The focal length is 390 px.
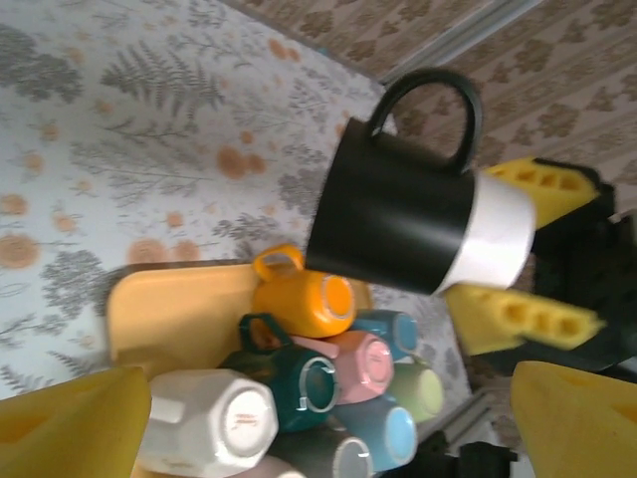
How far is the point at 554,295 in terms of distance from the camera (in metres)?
0.229

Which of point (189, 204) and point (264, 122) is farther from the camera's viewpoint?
point (264, 122)

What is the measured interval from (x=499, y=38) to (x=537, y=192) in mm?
735

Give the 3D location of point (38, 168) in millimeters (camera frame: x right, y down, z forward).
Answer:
(-247, -62, 333)

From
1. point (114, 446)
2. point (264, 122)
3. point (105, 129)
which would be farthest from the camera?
point (264, 122)

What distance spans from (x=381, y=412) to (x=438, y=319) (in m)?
0.388

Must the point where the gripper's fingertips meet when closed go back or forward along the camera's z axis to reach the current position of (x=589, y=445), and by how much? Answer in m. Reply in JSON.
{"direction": "back", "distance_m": 0.027}

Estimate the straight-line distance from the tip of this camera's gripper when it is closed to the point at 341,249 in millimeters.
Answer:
98

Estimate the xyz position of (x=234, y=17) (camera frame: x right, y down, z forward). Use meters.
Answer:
(-0.133, -0.338, 0.585)

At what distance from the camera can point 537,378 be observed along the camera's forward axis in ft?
0.269

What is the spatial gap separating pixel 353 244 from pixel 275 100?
476 mm

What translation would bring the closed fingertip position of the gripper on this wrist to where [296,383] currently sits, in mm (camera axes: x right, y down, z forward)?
(-23, 87, 231)

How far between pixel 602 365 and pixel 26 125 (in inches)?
17.51

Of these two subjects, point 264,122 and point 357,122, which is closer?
point 357,122

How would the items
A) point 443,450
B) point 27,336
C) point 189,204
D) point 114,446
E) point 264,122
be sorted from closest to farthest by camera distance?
point 114,446 < point 27,336 < point 189,204 < point 264,122 < point 443,450

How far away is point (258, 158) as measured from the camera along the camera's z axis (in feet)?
1.752

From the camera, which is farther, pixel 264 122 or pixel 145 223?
pixel 264 122

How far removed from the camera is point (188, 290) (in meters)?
0.396

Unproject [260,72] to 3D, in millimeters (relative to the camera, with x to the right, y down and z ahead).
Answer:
(-94, -256, 592)

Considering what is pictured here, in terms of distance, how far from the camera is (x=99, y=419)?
0.246 feet

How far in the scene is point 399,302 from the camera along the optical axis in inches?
26.82

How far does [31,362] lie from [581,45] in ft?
3.014

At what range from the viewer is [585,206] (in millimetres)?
221

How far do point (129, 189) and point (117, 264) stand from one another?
7.9 centimetres

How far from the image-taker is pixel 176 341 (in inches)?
14.68

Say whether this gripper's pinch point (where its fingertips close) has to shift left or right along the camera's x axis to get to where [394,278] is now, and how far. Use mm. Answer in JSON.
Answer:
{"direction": "right", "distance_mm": 35}

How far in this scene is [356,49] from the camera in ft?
2.694
